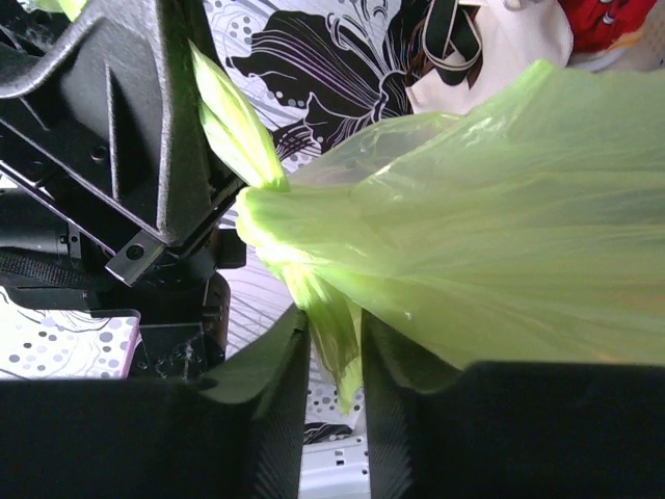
The depth at the spot at pixel (350, 295) is 13 cm.
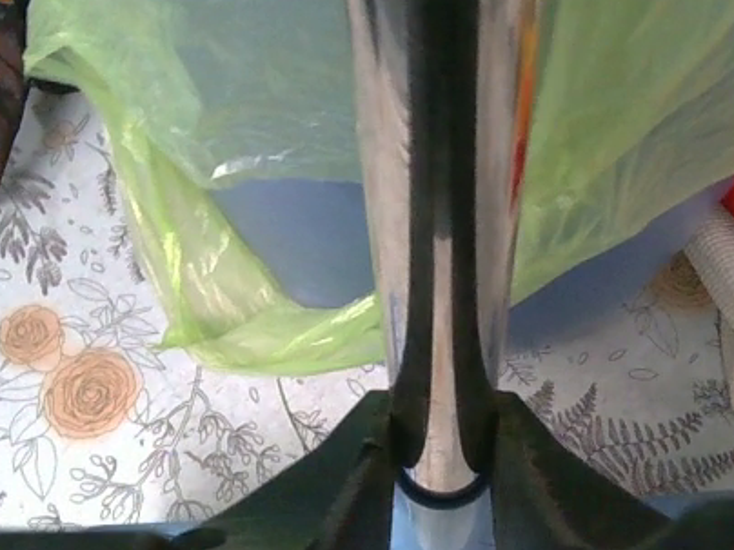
The depth at the spot at pixel (562, 530) is 7 cm.
